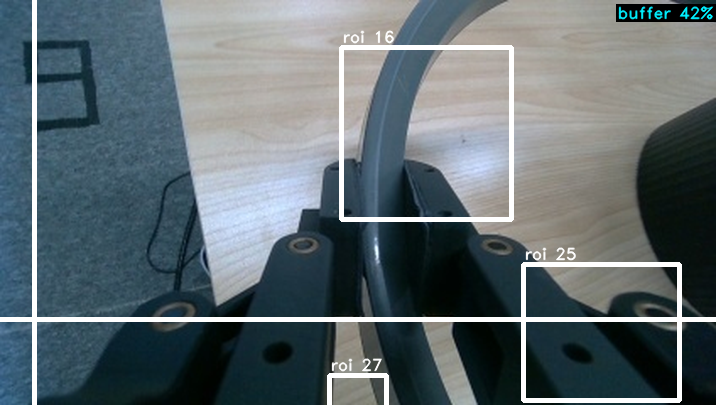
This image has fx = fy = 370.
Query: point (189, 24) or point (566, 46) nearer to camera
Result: point (189, 24)
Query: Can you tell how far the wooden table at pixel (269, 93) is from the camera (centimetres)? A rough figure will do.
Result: 23cm
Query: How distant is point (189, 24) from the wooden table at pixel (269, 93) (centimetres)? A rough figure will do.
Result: 7cm
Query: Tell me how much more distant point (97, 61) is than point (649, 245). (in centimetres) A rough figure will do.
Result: 55cm
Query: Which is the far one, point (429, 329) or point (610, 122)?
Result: point (610, 122)
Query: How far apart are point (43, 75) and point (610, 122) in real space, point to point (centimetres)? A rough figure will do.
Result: 104cm
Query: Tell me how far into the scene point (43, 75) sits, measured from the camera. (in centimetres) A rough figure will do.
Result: 79cm
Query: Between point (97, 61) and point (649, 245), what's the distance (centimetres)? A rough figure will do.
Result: 105cm
